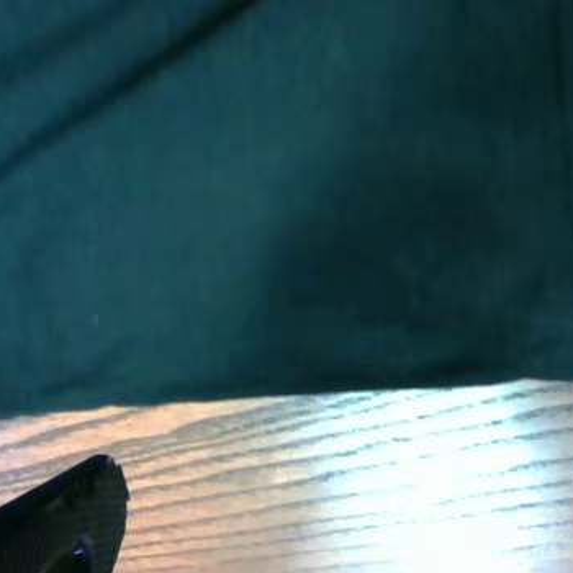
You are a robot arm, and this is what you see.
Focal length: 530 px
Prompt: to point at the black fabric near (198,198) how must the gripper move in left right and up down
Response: 4.9cm left / 2.9cm up.

